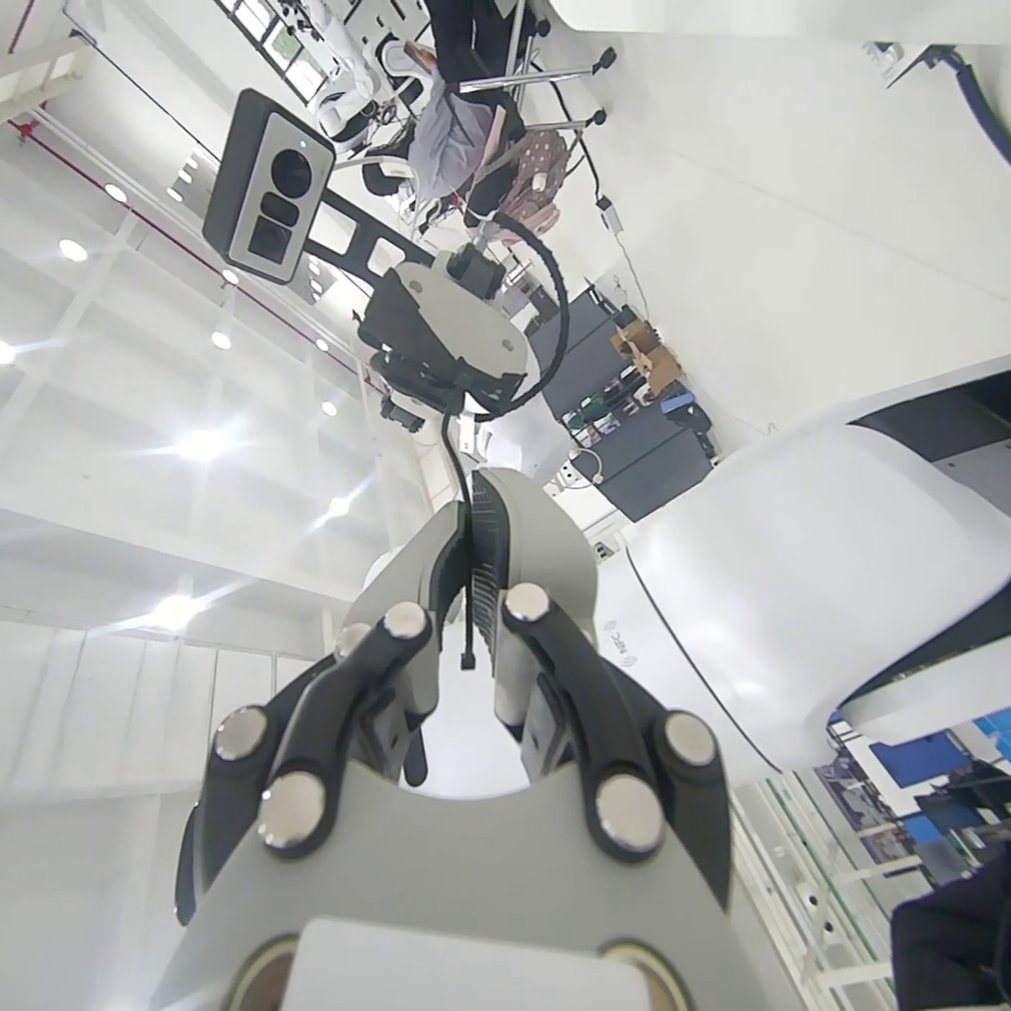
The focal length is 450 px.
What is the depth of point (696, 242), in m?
2.193
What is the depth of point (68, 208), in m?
5.369
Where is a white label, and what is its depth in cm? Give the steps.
Location: (364, 989)
Endpoints: (288, 987), (646, 987)
Apparent size = 646 − 288 = 358 px
Actual size ≈ 3.7 cm
Distance = focal length × actual size ÷ apparent size = 450 × 3.7 ÷ 358 = 4.7 cm
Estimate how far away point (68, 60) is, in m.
4.938
